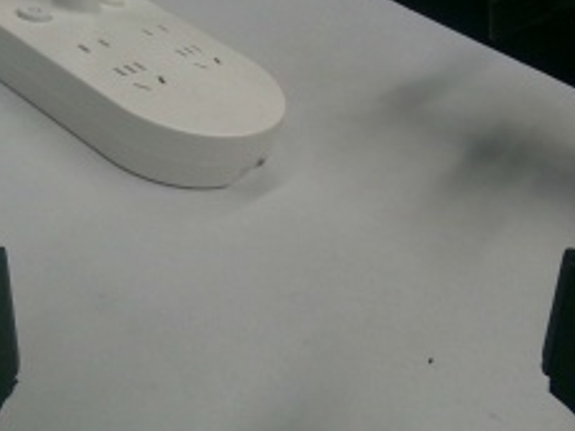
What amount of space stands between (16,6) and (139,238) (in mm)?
144

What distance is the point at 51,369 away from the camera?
0.530 ft

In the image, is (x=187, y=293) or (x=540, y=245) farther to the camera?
(x=540, y=245)

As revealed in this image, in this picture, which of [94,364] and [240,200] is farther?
[240,200]

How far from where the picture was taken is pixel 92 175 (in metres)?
0.233

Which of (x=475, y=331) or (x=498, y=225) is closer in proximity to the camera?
(x=475, y=331)

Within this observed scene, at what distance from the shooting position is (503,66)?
526 mm

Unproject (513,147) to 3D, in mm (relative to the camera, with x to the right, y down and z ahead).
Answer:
(156, -47, 401)

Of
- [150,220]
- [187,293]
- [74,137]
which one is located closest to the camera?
[187,293]

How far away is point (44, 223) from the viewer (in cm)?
20.4

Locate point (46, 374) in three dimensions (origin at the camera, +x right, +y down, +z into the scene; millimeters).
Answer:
(-74, 49, 160)

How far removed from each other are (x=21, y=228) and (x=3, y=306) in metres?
0.133

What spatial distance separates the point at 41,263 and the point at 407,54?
0.371 metres

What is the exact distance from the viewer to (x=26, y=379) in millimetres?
156

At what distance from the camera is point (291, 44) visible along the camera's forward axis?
0.414m

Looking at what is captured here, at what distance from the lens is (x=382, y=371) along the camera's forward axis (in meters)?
0.207

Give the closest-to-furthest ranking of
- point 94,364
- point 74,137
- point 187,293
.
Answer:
point 94,364 → point 187,293 → point 74,137

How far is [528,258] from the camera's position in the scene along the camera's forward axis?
0.986ft

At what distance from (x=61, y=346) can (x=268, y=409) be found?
2.77 inches

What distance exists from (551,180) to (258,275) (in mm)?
248

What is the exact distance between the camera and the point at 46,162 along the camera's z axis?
0.752 feet

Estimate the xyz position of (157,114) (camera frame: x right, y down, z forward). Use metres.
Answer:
(-0.055, -0.043, 0.229)

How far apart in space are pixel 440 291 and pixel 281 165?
0.100m
